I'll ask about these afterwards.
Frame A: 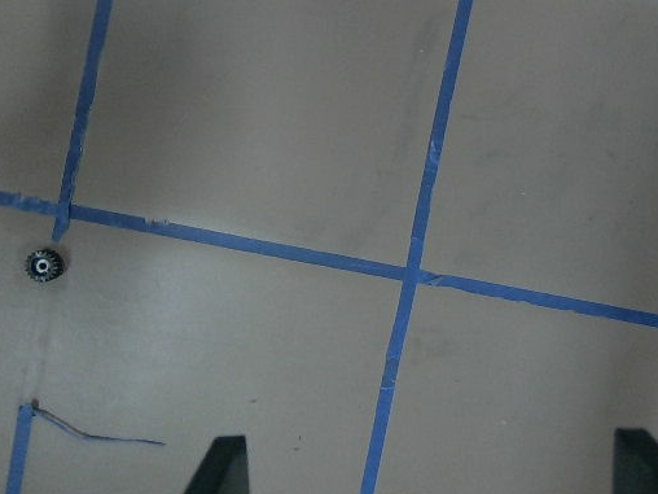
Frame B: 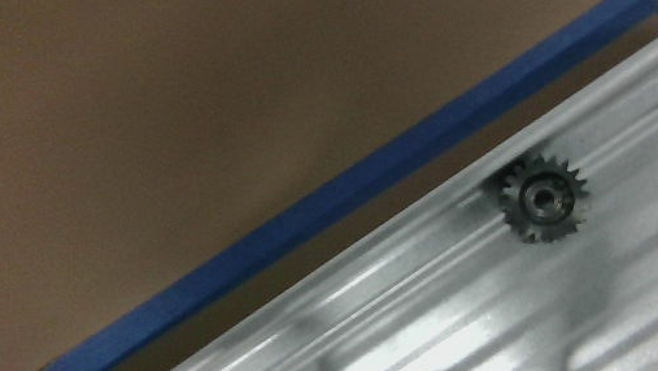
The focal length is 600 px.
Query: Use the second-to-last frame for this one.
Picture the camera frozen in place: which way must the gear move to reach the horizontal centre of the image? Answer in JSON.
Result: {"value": "right"}
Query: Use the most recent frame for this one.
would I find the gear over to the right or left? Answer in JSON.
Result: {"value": "right"}
